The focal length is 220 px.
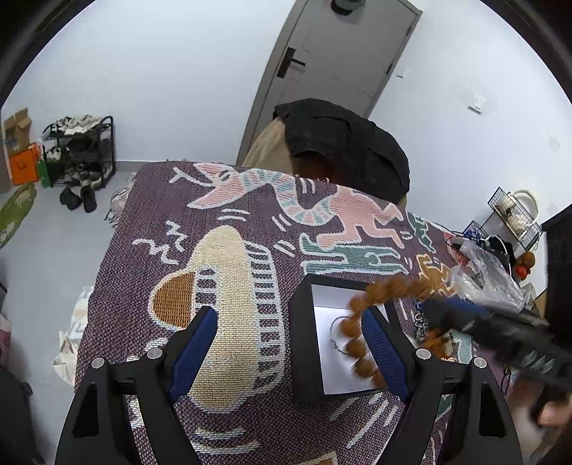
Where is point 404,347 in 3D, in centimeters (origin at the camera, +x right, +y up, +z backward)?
(4.9, -4.2, -7.7)

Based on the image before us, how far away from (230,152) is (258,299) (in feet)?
5.141

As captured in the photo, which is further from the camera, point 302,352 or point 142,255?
point 142,255

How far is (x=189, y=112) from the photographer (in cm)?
119.6

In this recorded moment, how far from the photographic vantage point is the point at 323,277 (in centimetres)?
21.7

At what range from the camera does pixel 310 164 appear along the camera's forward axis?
0.576m

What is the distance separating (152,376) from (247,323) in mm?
159

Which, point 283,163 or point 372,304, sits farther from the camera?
point 283,163

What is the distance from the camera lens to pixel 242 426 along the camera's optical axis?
14.1 cm

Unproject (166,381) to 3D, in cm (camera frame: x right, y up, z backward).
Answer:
(-4.4, -4.8, -6.0)

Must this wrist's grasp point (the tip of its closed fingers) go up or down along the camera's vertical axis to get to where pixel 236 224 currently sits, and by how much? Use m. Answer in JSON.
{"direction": "up", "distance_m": 0.068}

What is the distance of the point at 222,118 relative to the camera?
129.9cm

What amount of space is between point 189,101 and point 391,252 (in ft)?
4.955

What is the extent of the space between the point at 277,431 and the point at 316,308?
14.6 cm

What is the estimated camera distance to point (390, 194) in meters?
0.617

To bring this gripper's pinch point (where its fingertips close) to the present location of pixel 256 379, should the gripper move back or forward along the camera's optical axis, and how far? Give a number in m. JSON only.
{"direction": "forward", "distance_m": 0.047}

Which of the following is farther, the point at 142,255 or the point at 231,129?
the point at 231,129

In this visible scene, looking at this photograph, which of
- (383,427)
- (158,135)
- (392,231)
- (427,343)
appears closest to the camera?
(427,343)

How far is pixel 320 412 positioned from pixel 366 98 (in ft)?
6.170

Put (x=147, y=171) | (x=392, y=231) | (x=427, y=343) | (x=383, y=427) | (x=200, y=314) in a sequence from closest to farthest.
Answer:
(x=200, y=314) → (x=427, y=343) → (x=383, y=427) → (x=147, y=171) → (x=392, y=231)

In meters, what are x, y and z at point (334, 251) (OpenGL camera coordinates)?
(0.072, -0.005, -0.338)

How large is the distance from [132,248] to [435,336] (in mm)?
308

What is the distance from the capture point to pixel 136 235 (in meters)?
0.225

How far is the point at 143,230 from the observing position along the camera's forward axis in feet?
0.765

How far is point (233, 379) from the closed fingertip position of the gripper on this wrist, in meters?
0.104

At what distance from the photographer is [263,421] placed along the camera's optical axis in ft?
0.492

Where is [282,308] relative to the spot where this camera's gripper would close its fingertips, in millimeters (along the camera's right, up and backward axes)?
(-6, -32, -110)
